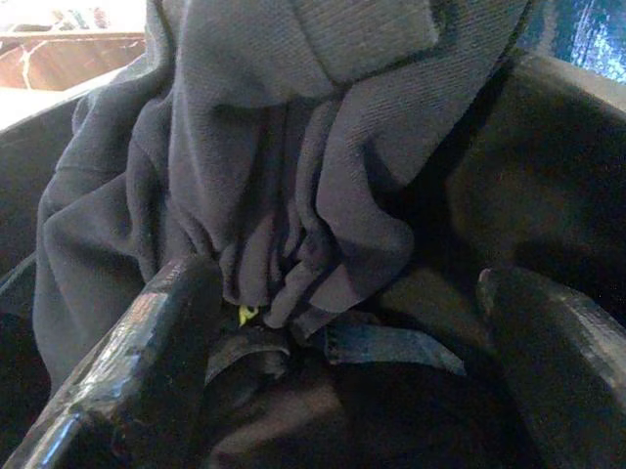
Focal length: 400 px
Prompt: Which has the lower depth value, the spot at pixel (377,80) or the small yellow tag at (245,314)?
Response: Between the spot at pixel (377,80) and the small yellow tag at (245,314), the lens is nearest to the spot at pixel (377,80).

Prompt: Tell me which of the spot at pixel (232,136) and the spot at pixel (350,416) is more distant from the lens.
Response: Given the spot at pixel (232,136) and the spot at pixel (350,416), the farther one from the lens is the spot at pixel (350,416).

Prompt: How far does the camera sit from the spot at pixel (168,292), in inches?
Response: The camera sees the spot at pixel (168,292) at a depth of 3.0 in.

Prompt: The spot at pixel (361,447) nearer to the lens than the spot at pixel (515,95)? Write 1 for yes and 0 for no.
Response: 0

